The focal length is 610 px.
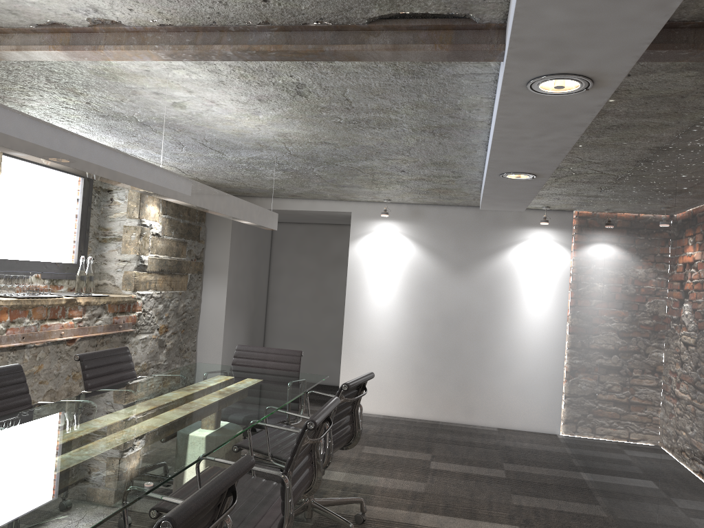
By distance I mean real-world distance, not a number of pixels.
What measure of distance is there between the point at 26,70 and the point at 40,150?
44.8 inches

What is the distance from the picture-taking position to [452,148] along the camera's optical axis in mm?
3599

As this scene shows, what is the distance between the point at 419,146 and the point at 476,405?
129 inches

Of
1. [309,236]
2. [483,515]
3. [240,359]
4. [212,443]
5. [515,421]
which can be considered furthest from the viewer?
[309,236]

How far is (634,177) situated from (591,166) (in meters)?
0.26

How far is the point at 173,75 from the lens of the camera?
2603mm

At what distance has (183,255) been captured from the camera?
608 centimetres

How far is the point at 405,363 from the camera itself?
6.12 meters

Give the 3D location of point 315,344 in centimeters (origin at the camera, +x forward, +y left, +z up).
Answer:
(769, 46, -101)

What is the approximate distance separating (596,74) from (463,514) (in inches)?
106

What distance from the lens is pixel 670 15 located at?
145 centimetres

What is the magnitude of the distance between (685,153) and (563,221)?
10.0 ft

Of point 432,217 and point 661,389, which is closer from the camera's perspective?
point 661,389

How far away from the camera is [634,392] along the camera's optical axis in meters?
3.44

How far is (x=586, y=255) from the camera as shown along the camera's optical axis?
16.8 feet

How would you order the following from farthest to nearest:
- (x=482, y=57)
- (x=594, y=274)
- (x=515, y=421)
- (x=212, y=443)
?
(x=515, y=421) → (x=594, y=274) → (x=212, y=443) → (x=482, y=57)

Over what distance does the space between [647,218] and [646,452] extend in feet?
4.14

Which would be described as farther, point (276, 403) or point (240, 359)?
point (240, 359)

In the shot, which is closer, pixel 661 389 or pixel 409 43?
pixel 409 43

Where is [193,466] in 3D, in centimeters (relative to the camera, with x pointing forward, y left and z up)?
(307, 80, -102)

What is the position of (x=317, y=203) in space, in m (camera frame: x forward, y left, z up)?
(6.35, 0.36, 0.63)

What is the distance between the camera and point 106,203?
17.3 ft

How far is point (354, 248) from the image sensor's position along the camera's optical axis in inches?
246
